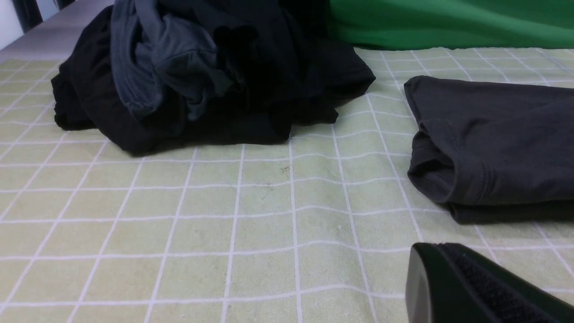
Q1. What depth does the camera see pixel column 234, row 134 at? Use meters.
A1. 0.408 meters

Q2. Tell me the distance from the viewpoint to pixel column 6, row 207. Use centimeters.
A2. 34.1 centimeters

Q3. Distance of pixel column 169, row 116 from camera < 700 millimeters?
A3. Yes

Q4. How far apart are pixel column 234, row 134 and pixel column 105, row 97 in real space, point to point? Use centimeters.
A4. 12.2 centimeters

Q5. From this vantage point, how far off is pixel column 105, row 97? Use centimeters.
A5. 36.9 centimeters

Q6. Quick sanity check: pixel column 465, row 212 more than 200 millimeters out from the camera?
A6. Yes

